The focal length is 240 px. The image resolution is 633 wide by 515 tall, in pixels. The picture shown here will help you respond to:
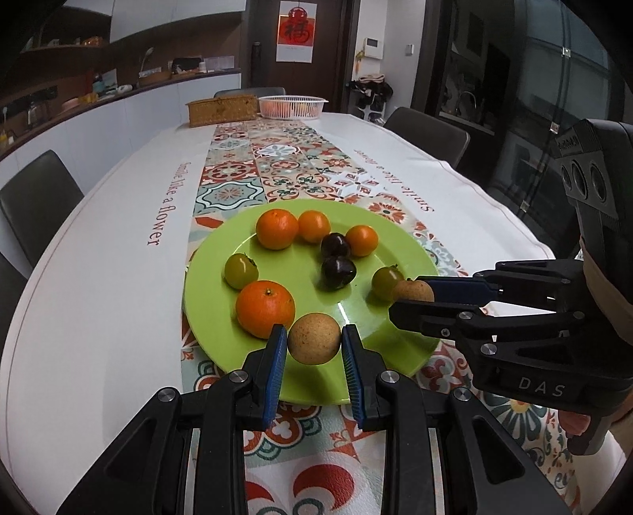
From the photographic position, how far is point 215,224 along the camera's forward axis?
0.869 feet

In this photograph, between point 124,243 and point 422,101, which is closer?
point 124,243

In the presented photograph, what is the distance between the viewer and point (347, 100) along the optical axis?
183.7 cm

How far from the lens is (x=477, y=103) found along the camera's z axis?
1920 mm

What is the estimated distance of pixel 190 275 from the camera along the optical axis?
179 millimetres

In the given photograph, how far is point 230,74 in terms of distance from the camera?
1.229 meters

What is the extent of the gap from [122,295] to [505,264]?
0.320 m

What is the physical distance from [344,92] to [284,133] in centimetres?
176.9

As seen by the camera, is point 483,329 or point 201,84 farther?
point 201,84

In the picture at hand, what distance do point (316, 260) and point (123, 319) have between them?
18.9 cm

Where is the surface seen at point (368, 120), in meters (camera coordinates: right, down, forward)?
(0.469, -1.284, 1.783)

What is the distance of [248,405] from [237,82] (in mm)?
1906

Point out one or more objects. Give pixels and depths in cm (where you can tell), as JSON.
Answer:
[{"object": "tan round fruit", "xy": [313, 343], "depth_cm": 11.3}, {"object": "white basket", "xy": [293, 107], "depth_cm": 71.8}, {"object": "patterned tile runner", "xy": [277, 159], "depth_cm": 43.0}, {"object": "woven box", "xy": [222, 111], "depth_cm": 68.6}, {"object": "long table", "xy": [99, 277]}, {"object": "green plate", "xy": [222, 317], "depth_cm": 16.2}]

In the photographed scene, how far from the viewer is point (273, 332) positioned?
0.113 metres

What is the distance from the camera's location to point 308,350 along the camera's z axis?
0.113 metres

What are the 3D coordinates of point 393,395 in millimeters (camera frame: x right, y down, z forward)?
(26, 41, 69)

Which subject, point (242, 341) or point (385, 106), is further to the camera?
point (385, 106)

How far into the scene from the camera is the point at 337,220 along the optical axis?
0.850 ft
